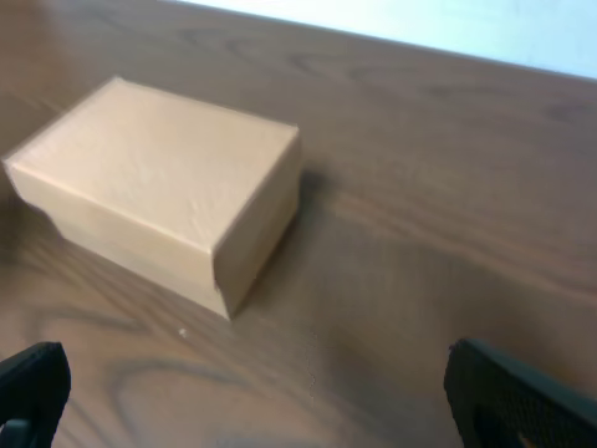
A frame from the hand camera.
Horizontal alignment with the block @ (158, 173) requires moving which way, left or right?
Left
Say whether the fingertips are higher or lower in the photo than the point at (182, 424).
Higher
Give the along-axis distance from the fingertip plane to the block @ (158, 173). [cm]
21.0 cm
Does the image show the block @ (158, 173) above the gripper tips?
Yes
